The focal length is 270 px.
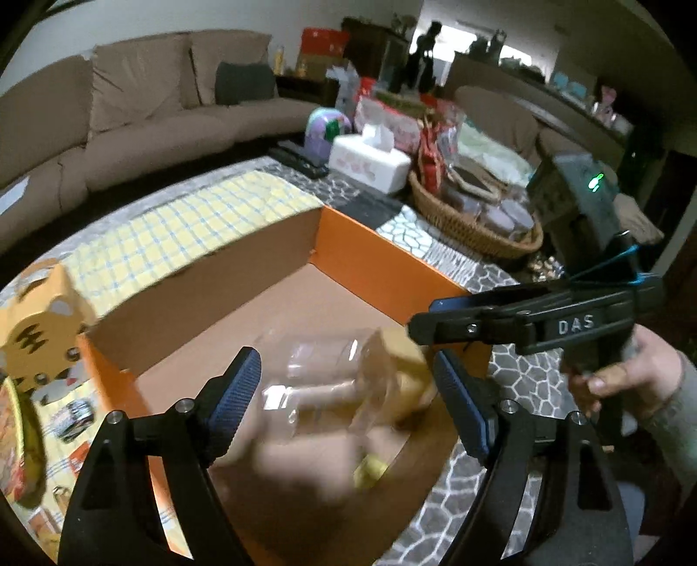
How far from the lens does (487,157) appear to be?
1169 millimetres

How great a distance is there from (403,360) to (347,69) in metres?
2.259

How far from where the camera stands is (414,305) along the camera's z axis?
11.91 inches

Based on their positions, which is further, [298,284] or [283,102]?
[283,102]

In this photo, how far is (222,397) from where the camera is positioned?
0.079 meters

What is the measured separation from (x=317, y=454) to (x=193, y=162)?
1.020 metres

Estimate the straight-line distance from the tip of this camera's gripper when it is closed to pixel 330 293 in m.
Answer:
0.211

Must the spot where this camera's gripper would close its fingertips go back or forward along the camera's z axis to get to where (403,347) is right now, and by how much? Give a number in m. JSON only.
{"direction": "forward", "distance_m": 0.046}

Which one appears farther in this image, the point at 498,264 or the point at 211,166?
the point at 211,166

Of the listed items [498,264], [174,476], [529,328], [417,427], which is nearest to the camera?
[174,476]

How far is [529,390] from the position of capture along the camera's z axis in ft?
0.931

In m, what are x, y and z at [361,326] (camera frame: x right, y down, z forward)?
(0.018, 0.053, 0.313)

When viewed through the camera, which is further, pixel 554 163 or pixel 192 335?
pixel 192 335

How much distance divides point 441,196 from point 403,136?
163 millimetres

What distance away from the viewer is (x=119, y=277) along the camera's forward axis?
0.270 metres

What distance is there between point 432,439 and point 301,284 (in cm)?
23.9

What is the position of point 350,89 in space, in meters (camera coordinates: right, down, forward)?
(0.034, -1.461, 1.671)

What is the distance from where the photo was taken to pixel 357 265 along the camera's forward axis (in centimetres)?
32.5

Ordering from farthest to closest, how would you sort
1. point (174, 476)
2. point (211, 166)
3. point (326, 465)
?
point (211, 166)
point (326, 465)
point (174, 476)

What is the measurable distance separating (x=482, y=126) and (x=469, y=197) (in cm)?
132.8

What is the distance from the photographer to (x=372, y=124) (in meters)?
0.569

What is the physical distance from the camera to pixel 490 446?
6.2 cm

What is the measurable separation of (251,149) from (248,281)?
38.50 inches

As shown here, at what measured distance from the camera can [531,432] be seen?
58 millimetres

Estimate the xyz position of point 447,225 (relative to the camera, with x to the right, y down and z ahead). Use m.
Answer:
(0.186, -0.103, 0.465)

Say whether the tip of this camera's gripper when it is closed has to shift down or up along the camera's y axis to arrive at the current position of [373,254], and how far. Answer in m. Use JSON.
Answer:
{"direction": "up", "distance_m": 0.065}

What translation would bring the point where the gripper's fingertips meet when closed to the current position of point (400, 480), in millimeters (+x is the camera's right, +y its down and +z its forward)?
(42, 117, 30)
